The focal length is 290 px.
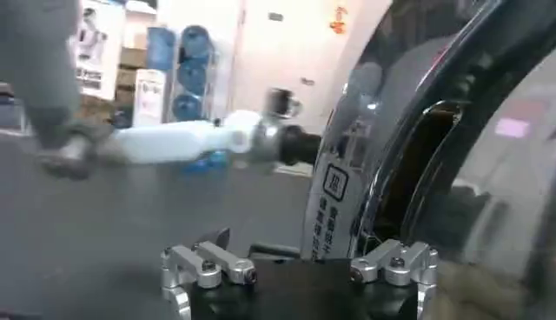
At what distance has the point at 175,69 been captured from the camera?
8.270 ft

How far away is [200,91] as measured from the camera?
8.424 feet

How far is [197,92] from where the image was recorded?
256.9cm
